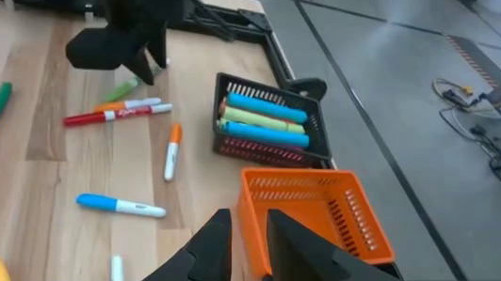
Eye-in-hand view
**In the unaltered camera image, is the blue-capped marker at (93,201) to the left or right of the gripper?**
left

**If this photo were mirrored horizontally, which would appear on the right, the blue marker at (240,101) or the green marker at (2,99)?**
the green marker

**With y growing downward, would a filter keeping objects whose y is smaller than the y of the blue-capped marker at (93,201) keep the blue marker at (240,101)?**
yes

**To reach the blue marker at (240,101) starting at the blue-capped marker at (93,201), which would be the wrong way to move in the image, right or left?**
left

